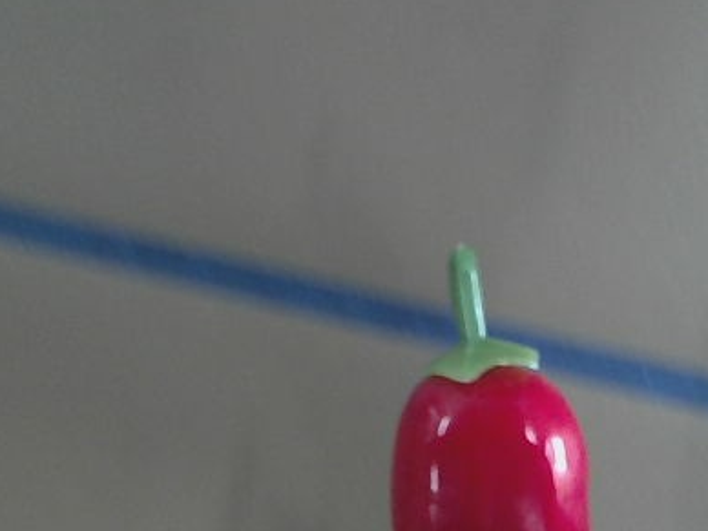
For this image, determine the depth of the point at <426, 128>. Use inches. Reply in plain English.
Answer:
9.6 in from the camera.
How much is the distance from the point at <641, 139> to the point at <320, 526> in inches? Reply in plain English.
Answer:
That's roughly 5.5 in.
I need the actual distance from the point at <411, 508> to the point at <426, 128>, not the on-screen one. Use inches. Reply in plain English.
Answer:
It comes to 5.1 in.
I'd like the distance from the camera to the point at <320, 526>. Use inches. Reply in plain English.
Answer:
About 8.9 in from the camera.
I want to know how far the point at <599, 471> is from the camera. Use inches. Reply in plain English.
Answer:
Looks like 8.8 in.
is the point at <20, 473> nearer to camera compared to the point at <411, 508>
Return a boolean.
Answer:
false
